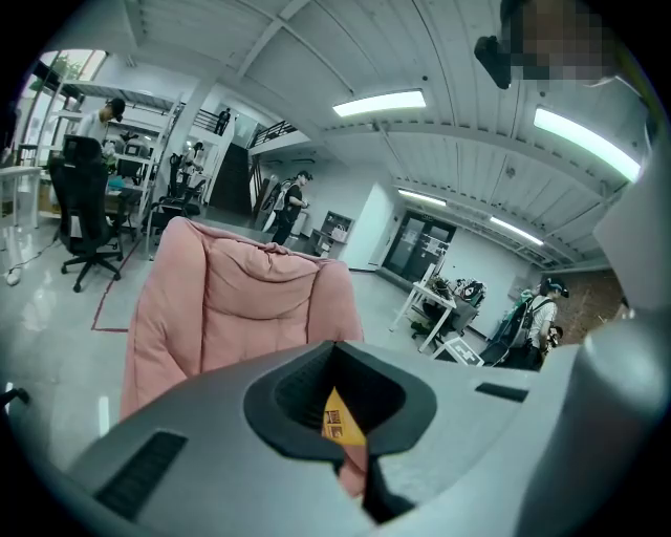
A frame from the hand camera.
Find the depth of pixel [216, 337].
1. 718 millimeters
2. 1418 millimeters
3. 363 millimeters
3
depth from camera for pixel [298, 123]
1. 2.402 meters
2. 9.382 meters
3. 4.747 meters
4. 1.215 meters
1
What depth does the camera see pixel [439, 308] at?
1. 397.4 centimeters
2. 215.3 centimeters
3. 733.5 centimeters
2
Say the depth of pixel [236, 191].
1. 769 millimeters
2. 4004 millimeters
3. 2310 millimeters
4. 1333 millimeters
2
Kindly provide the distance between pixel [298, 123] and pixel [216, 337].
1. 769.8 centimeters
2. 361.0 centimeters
2
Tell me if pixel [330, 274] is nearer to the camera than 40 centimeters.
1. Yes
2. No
2
